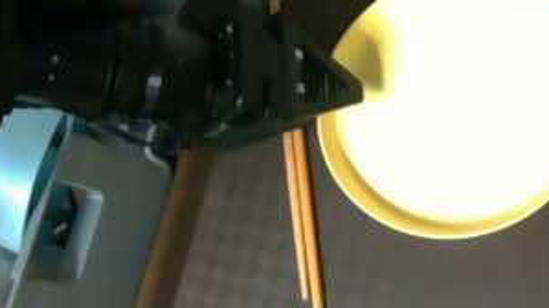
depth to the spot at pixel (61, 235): 428 mm
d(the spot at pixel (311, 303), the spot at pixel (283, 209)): 70 mm
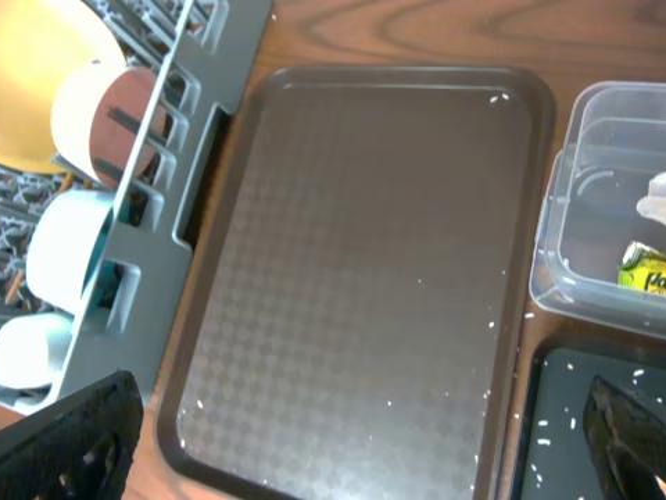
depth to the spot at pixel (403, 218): 399 mm
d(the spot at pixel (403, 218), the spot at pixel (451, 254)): 55 mm
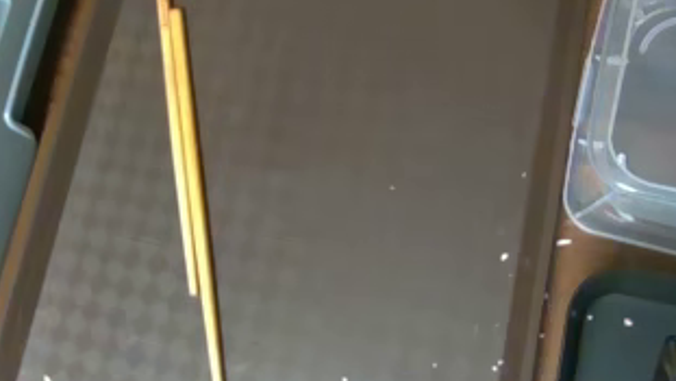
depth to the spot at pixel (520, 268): 362 mm
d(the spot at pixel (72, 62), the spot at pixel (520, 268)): 306 mm
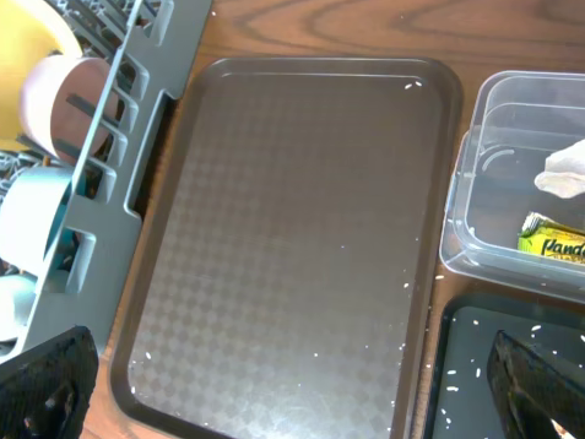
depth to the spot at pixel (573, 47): 370 mm
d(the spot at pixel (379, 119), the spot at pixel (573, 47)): 186 mm
